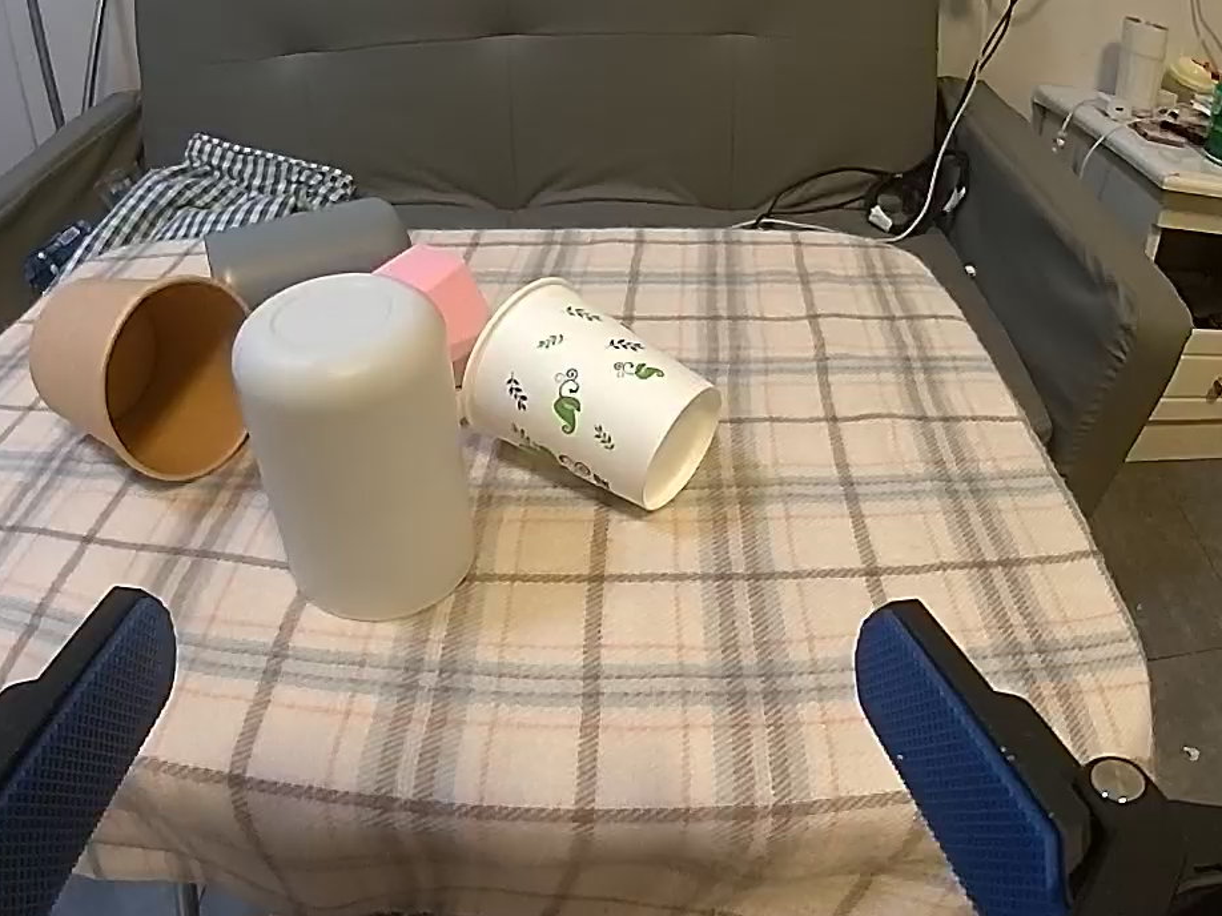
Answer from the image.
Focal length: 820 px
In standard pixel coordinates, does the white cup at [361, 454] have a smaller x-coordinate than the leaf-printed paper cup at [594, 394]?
yes

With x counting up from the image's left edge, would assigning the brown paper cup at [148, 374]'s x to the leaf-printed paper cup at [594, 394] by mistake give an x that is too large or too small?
too small

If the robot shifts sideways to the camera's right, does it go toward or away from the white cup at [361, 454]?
away from

